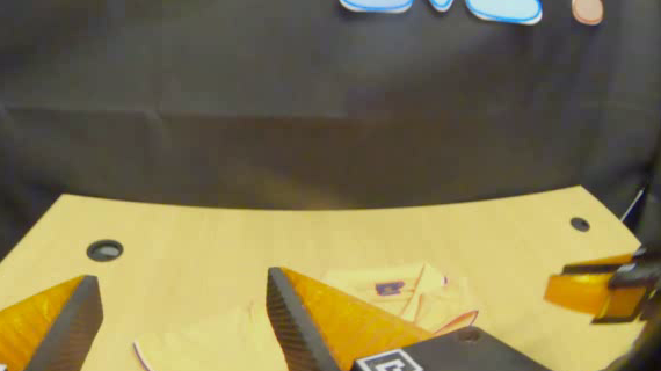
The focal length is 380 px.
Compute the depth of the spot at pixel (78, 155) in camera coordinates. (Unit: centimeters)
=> Roughly 55.7 cm from the viewpoint.
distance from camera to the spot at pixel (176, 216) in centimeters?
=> Approximately 58.6 cm.
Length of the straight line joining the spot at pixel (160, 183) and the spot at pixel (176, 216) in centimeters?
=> Straight line: 7.9 cm.
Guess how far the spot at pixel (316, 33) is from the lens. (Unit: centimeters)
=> It's about 54.7 cm away.
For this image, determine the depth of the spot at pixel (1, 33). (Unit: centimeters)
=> Somewhere near 42.1 cm.
